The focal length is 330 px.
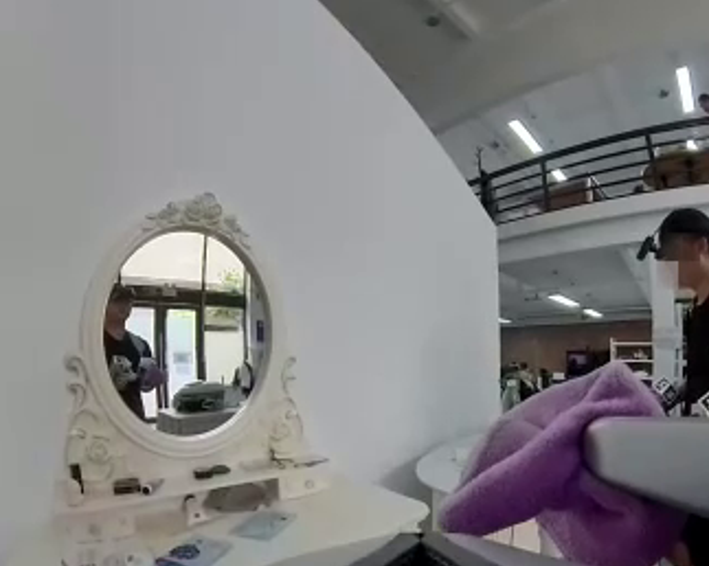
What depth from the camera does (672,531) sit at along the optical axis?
0.228 feet

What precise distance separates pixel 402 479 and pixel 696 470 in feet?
4.554

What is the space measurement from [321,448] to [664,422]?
108.2cm

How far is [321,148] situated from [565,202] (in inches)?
137.56

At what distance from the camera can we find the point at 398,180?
4.928ft

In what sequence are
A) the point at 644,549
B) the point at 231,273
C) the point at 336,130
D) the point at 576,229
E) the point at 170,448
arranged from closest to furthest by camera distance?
the point at 644,549 → the point at 170,448 → the point at 231,273 → the point at 336,130 → the point at 576,229

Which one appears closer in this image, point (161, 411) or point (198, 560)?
point (198, 560)

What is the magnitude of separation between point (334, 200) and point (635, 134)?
12.619 ft

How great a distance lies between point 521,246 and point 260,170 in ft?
11.188

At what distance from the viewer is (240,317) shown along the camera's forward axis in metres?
1.007

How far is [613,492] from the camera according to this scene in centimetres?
8.5

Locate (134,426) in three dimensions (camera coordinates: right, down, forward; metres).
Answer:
(-0.553, 0.315, 0.711)

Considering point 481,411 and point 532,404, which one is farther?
point 481,411

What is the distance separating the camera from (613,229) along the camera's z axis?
2.880m

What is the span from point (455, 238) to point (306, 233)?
905 millimetres

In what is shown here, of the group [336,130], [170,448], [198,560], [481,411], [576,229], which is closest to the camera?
[198,560]

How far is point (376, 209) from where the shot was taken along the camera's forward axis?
4.526 ft

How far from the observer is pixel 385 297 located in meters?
1.319

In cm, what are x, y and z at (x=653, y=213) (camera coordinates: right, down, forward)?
(282.0, -87.5, 254.5)

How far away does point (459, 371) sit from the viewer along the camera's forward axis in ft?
5.159

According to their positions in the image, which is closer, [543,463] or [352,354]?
[543,463]

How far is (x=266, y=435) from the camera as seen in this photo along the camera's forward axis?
35.90 inches

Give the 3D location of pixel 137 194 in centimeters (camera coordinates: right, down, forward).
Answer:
(-56.0, -25.1, 83.6)
